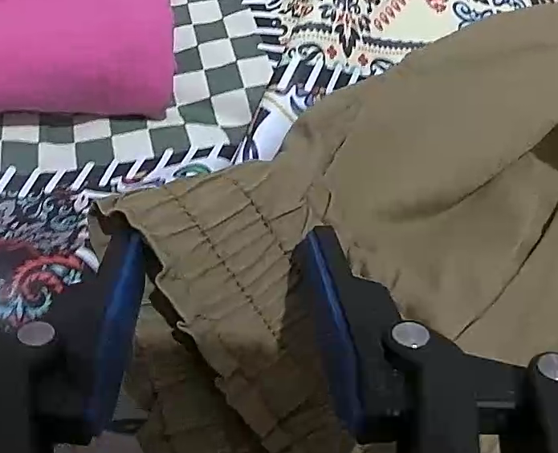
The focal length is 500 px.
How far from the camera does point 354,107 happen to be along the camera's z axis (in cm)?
15.7

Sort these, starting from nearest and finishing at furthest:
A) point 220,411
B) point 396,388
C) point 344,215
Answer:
point 396,388 < point 220,411 < point 344,215

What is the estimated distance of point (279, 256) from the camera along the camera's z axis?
0.417 ft

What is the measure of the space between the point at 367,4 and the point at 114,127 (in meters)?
0.114

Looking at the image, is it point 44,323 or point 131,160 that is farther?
point 131,160

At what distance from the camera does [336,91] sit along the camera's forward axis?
163mm

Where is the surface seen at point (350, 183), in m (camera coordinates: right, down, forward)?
(0.021, -0.013, 0.148)

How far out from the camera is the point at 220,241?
0.126 m

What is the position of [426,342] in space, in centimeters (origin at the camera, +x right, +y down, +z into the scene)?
(2.6, 2.1, 8.4)

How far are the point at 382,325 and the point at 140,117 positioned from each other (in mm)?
138

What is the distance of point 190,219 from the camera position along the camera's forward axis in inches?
4.94

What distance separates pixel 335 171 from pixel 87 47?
0.102 m

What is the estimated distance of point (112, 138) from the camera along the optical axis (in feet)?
0.600

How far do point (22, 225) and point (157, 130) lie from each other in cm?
6.7

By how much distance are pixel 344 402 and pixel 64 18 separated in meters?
0.165

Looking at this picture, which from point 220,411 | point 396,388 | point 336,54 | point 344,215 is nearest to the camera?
point 396,388

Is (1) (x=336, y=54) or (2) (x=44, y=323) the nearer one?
(2) (x=44, y=323)

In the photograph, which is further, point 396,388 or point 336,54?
point 336,54

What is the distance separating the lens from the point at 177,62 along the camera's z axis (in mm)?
208

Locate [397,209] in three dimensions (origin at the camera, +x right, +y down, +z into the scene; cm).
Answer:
(3.6, -0.4, 14.9)

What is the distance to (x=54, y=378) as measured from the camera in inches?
2.87

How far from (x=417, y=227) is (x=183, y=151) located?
0.299ft

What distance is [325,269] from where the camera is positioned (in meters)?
0.105
